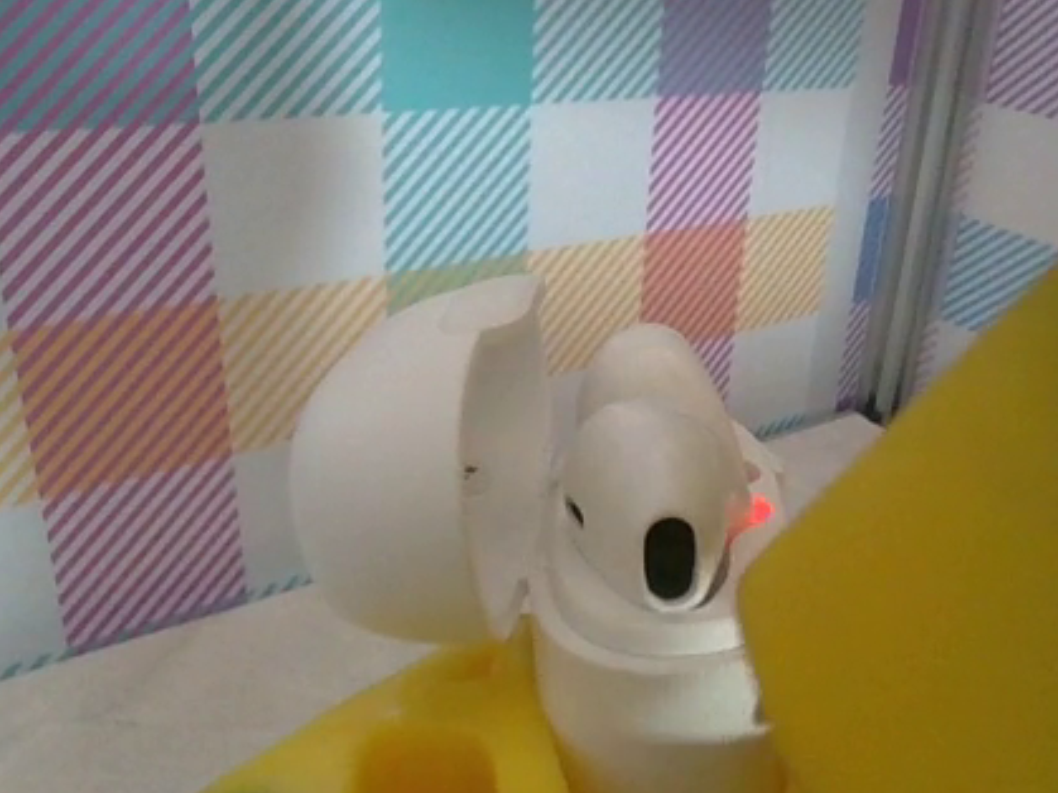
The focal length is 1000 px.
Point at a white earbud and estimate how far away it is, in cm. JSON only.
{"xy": [652, 488], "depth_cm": 6.5}
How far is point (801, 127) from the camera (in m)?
0.70
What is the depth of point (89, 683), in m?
0.47
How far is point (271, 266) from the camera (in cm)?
49.8
